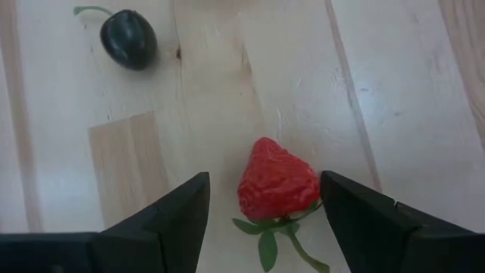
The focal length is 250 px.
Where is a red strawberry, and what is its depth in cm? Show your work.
Pixel: (278, 190)
Edges: (269, 217), (292, 155)
Apparent size = √((292 − 269)² + (217 − 155)²) = 66 px
Physical size ≈ 2.4 cm
Depth = focal length × physical size / apparent size = 250 × 2.4 / 66 = 9.1 cm
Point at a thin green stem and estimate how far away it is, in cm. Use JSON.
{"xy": [78, 11], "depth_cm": 13.1}
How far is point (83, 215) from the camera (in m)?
0.12
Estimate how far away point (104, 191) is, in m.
0.12
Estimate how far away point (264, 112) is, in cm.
11.6
